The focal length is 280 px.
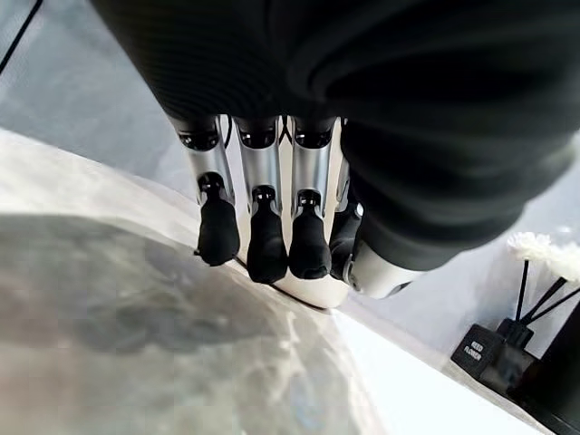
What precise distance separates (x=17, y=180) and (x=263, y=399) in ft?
0.361

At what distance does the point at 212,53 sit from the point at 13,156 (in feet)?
0.461

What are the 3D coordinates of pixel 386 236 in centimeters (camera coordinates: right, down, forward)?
(2.3, 0.0, 7.1)

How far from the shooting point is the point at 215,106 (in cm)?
5.7

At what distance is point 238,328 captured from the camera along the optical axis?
3.21 inches

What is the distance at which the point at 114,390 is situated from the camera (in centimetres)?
4.6

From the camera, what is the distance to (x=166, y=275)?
94 mm

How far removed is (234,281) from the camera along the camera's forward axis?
104 mm

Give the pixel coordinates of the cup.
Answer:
(317,293)

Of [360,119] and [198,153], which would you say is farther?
[198,153]

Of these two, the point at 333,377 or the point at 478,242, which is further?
the point at 333,377

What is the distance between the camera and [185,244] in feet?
0.441

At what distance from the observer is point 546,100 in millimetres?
33

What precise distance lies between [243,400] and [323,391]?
0.026 m

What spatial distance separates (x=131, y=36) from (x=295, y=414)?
0.080 metres

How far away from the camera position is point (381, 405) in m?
0.067

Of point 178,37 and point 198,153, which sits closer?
point 178,37

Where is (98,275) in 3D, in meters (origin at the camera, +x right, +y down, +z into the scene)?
(-0.050, 0.010, 0.073)
